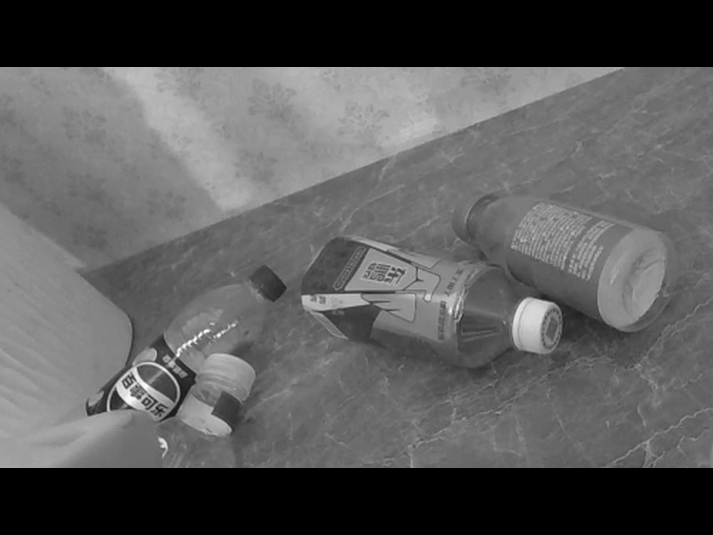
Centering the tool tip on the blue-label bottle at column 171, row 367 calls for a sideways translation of 20.2 centimeters left.
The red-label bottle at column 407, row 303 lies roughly 24.6 centimeters from the fingertips.
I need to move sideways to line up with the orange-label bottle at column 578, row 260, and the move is 7.8 centimeters right.
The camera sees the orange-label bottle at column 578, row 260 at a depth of 30.4 centimeters.
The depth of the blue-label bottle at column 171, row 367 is 42.6 centimeters.
